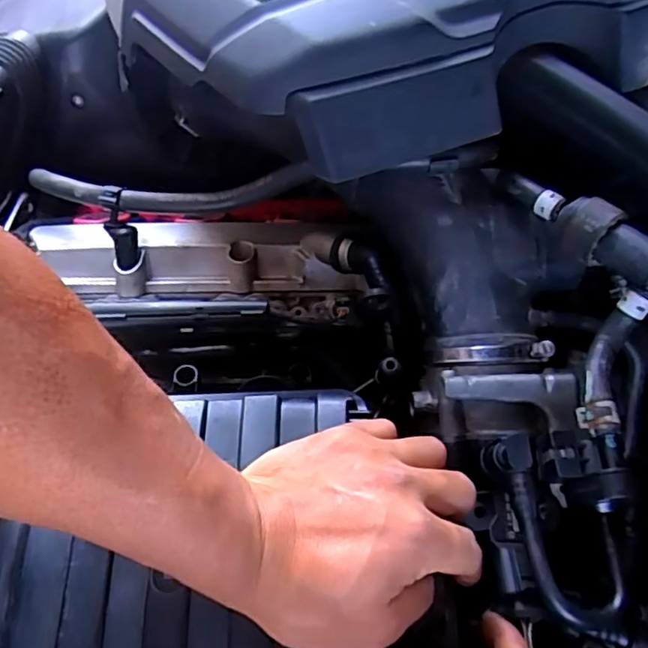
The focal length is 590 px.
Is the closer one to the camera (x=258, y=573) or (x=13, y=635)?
(x=258, y=573)

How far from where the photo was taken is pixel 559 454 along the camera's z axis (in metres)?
0.316

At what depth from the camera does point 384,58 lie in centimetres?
35.4

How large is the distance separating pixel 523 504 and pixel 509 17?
298 mm

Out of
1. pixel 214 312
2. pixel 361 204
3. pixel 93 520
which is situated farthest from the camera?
pixel 361 204

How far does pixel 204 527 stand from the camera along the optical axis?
0.228 m

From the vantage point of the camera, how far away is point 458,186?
0.393 m

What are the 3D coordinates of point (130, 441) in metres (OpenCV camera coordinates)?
(-0.068, 0.041, 0.207)

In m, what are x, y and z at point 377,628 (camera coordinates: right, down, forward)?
(0.023, 0.131, 0.252)

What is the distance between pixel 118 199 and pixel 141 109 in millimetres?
128

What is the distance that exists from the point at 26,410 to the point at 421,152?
28.4 centimetres

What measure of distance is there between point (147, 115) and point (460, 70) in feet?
0.989

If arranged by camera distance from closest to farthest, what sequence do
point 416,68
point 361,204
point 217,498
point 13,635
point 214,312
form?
point 217,498
point 13,635
point 416,68
point 214,312
point 361,204

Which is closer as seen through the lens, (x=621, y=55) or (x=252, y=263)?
(x=621, y=55)

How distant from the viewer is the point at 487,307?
1.233ft

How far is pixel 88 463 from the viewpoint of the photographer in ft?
0.641

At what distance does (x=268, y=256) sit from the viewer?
48.0 centimetres

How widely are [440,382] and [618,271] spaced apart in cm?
12.2

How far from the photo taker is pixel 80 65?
0.508m

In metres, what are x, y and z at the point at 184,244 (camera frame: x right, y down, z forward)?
(-0.114, -0.065, 0.481)

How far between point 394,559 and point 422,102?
26.7 cm

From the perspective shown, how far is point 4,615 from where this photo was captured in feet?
0.972

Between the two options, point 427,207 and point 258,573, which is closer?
point 258,573
